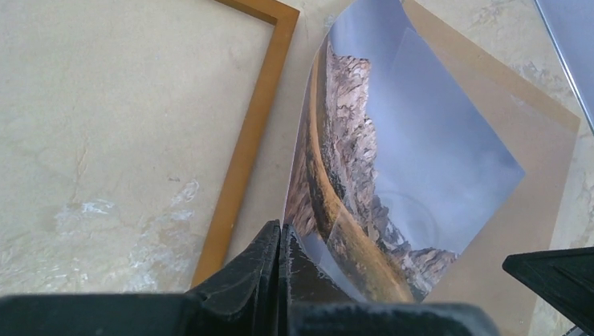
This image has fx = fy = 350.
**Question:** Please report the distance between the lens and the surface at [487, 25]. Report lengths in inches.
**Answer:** 18 inches

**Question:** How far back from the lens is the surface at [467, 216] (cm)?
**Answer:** 40 centimetres

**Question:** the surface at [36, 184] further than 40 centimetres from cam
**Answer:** no

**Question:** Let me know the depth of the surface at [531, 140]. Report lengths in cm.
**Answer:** 44 centimetres

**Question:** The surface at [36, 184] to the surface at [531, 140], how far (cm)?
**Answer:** 55 centimetres

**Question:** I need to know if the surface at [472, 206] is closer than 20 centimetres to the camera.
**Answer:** no

